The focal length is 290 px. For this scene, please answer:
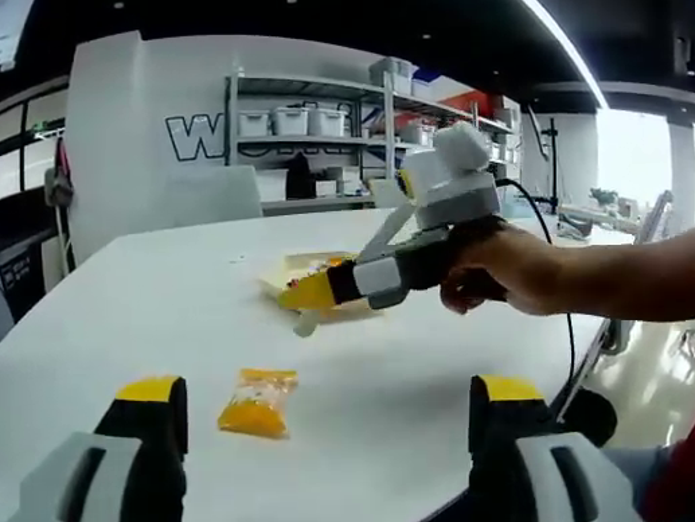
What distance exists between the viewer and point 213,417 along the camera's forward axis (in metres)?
0.19

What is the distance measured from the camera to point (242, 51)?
224.9 cm

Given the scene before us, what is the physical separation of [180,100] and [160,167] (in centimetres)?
70.4

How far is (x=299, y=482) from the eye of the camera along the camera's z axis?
142 millimetres

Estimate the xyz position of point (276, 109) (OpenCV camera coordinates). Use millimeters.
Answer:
(-581, -1274, 2095)

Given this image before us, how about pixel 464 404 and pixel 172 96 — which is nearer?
pixel 464 404

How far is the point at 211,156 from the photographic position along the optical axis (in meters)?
2.41

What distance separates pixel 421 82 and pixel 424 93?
0.471 feet

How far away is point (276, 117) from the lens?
2.13 m

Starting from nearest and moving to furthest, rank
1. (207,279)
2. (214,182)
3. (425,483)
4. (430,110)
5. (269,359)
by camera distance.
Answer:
(425,483) < (269,359) < (207,279) < (214,182) < (430,110)

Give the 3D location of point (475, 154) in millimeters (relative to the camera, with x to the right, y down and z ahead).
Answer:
(95, -77, 183)

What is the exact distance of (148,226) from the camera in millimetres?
2177

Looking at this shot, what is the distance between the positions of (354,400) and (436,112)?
3884 mm

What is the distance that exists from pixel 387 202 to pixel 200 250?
3.739 feet

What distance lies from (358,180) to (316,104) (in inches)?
39.95

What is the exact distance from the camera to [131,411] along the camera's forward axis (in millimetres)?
61

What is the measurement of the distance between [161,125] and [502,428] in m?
2.98

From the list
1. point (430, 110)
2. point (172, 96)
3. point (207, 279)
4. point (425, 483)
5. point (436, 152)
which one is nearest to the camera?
point (425, 483)

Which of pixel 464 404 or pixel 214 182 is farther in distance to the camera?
pixel 214 182

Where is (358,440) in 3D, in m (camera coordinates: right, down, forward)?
(0.010, 0.133, 0.181)

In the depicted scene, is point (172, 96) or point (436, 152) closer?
point (436, 152)

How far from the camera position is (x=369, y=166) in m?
3.22

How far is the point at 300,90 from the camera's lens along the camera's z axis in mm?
2496
